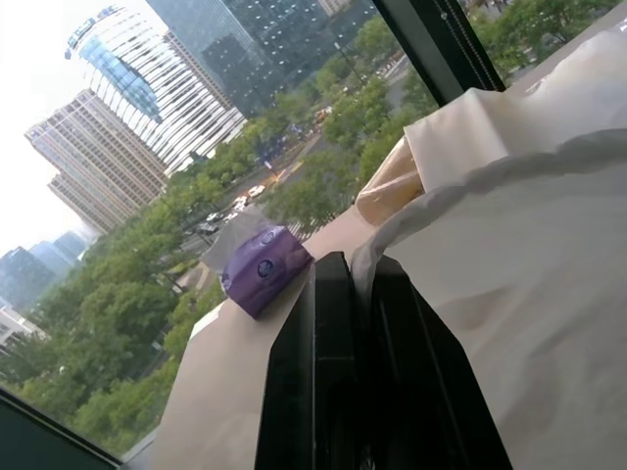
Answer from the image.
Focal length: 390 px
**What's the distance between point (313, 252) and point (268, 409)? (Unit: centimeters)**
46.5

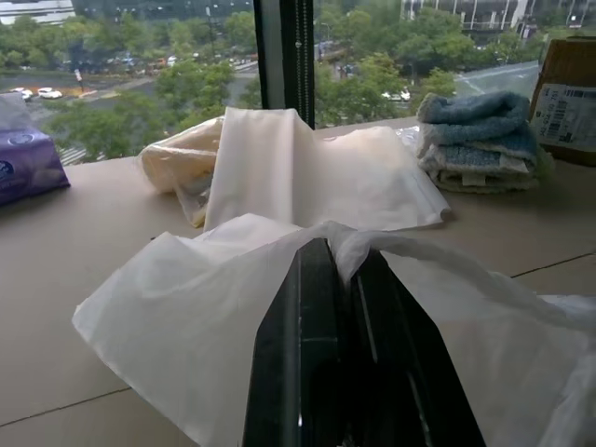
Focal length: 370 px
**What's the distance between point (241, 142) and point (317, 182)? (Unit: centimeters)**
8.9

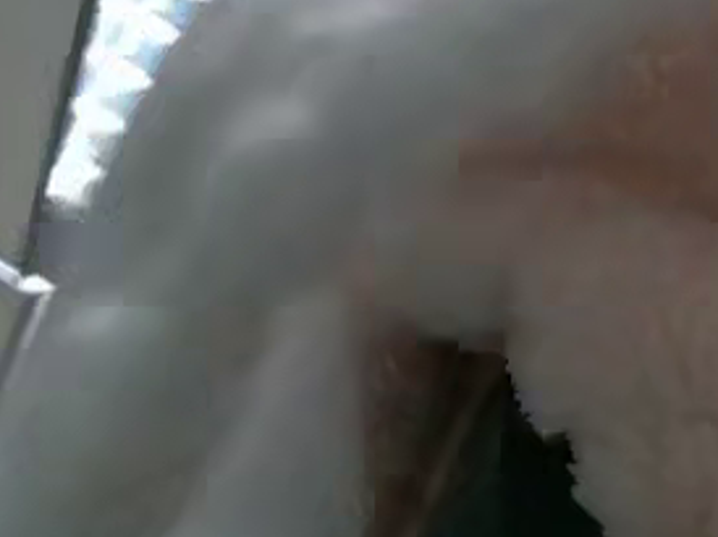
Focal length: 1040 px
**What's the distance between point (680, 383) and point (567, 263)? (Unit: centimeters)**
1.1

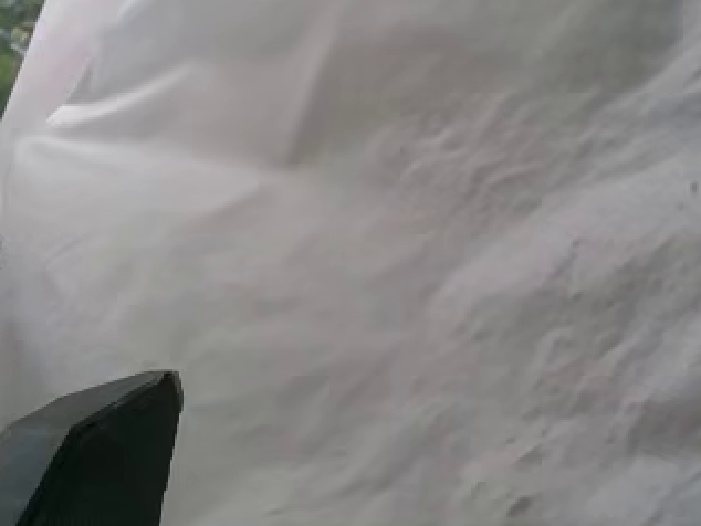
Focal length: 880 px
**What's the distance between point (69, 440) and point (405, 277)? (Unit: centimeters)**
11.2

